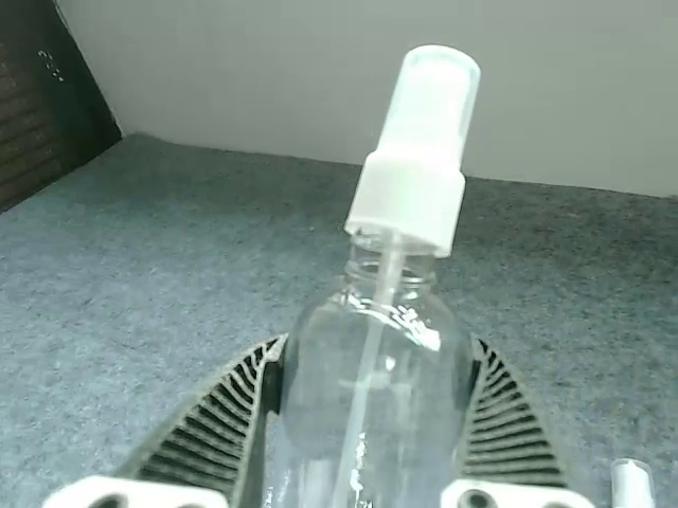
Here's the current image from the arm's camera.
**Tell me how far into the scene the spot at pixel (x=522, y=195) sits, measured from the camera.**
Maybe 43.9 cm.

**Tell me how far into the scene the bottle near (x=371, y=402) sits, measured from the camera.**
Maybe 10.2 cm.

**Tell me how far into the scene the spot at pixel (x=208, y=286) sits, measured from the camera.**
Maybe 41.8 cm.

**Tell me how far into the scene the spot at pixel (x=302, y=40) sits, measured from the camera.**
Maybe 47.7 cm.

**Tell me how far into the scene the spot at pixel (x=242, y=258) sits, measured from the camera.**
Maybe 44.0 cm.

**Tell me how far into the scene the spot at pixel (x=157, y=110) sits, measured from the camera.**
Maybe 65.5 cm.

